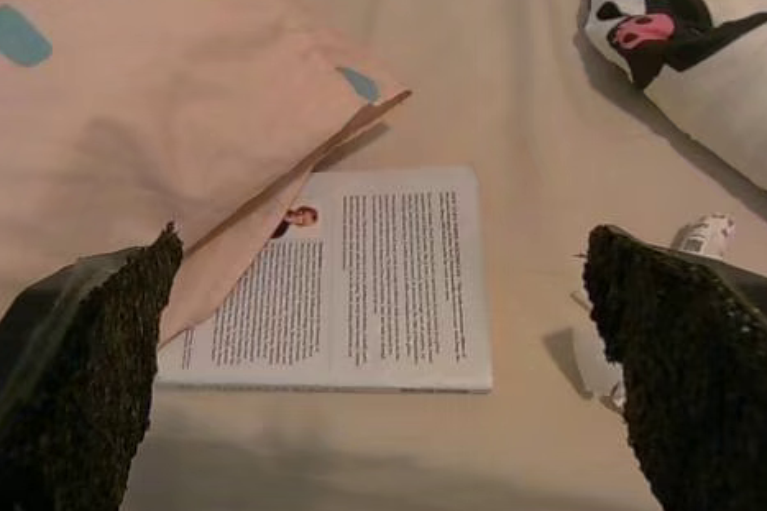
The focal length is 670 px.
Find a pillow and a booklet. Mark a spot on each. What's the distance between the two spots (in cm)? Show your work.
Pillow: pixel (40, 76), depth ≈ 33.7 cm
Booklet: pixel (365, 293), depth ≈ 40.4 cm
Gap in the image plane ≈ 20.8 cm
Depth gap = 40.4 - 33.7 = 6.7 cm
Straight-line distance = √(gap in the image plane² + depth gap²) = √(20.8² + 6.7²) = 21.9 cm
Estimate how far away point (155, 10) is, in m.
0.37
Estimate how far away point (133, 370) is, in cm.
9.1
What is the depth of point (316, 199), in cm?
43.5
